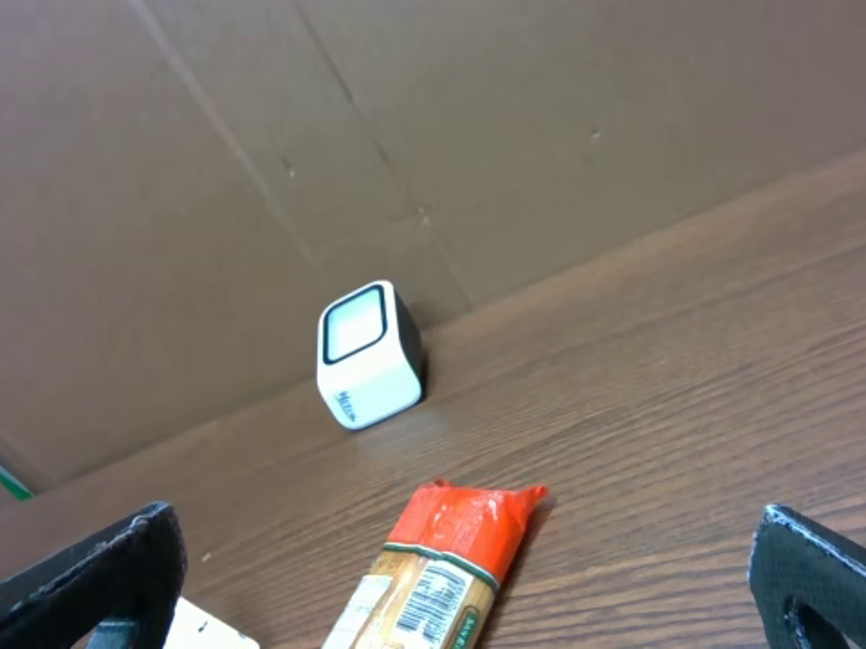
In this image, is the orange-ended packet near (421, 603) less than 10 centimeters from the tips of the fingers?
No
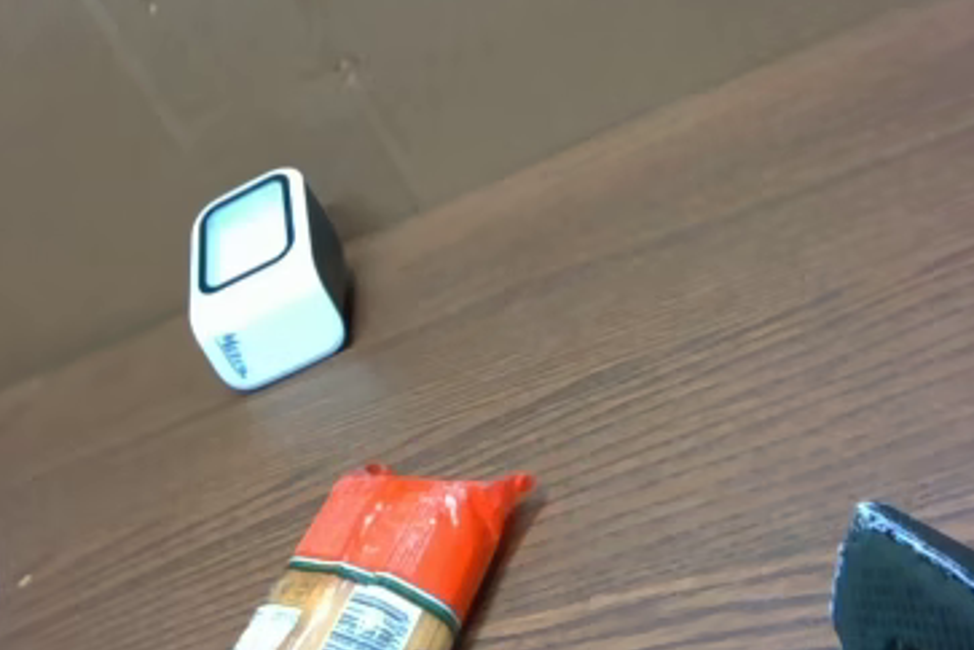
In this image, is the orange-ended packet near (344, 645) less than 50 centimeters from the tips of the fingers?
Yes
